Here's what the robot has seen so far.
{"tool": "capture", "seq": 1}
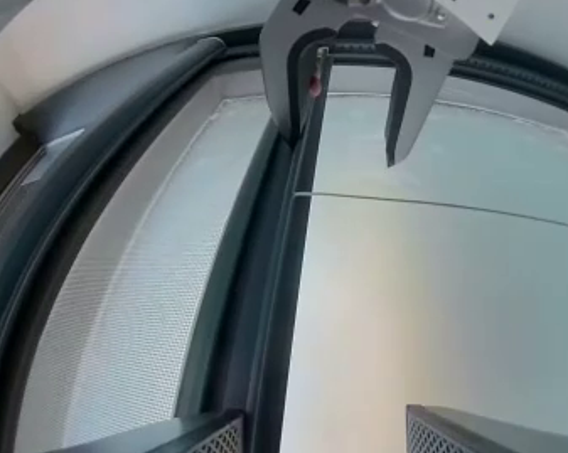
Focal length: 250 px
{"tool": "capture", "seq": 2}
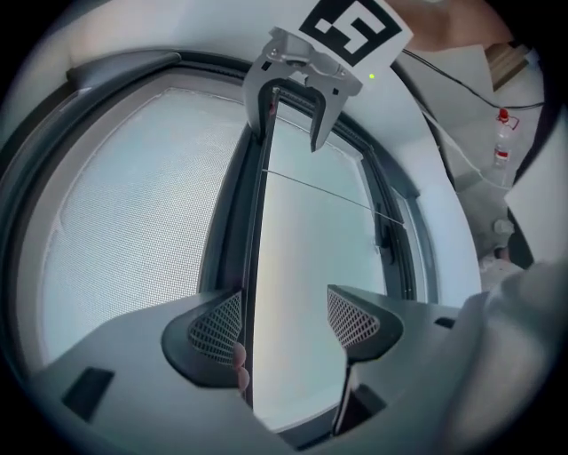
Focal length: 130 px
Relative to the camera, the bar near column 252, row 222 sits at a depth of 107 millimetres.
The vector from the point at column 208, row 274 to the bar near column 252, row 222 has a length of 52 millimetres.
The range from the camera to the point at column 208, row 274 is 81 millimetres.
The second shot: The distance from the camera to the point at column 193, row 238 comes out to 156 millimetres.
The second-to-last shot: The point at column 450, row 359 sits 138 millimetres from the camera.
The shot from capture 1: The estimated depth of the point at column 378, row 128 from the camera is 343 millimetres.
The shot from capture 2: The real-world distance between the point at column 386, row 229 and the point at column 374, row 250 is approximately 79 millimetres.
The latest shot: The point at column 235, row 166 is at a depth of 113 millimetres.
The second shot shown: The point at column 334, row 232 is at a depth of 279 millimetres.
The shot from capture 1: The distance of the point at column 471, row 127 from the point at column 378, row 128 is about 154 millimetres.
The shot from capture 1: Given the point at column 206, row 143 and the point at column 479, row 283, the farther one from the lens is the point at column 206, row 143.
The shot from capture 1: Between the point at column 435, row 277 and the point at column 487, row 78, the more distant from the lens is the point at column 487, row 78.
